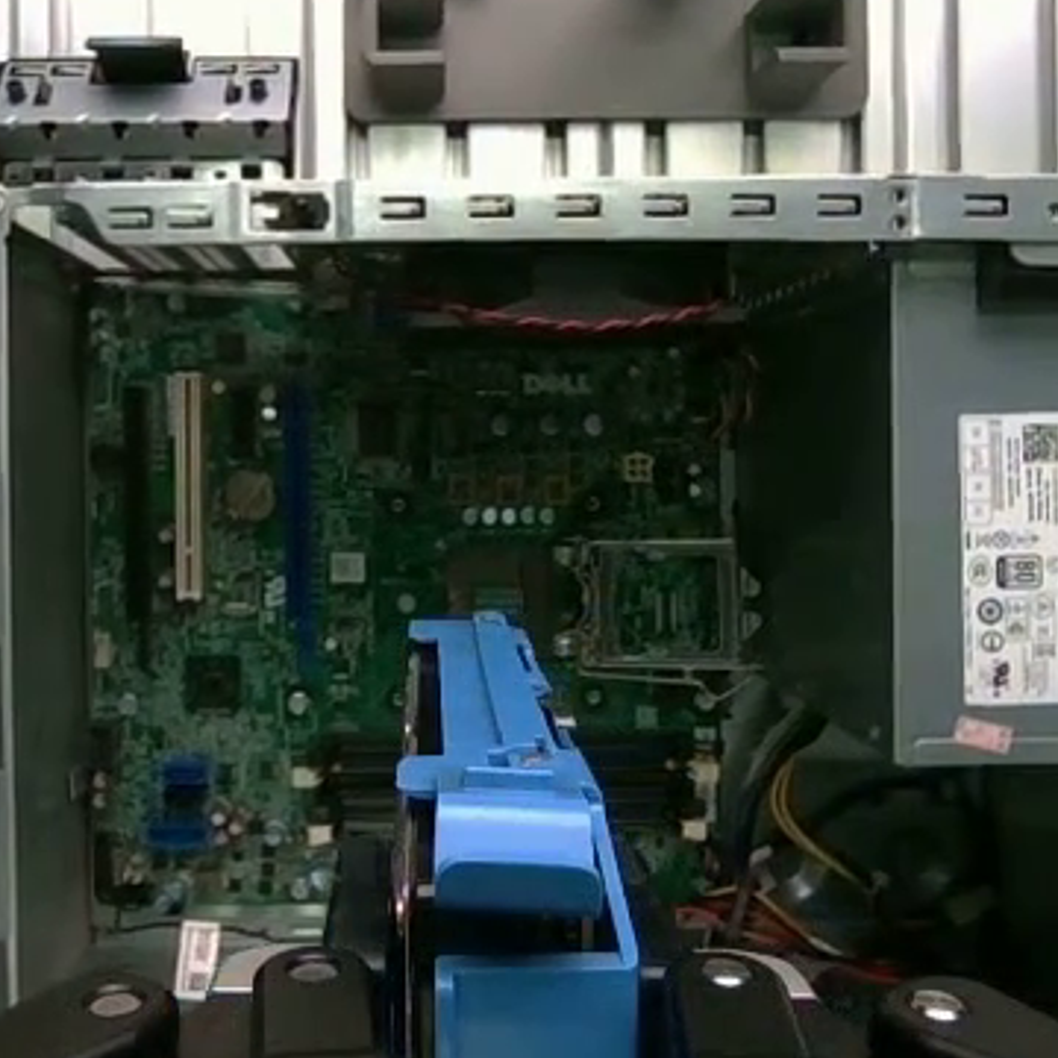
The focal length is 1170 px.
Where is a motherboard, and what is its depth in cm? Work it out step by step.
Position in the image: (321, 477)
Endpoints: (94, 605), (740, 601)
Apparent size = sqrt((740 - 94)**2 + (605 - 601)**2) = 646 px
Actual size ~ 24.3 cm
Distance = focal length * actual size / apparent size = 1170 * 24.3 / 646 = 44.0 cm
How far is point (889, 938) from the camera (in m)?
0.441
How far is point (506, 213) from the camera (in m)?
0.291
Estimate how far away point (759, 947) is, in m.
0.408
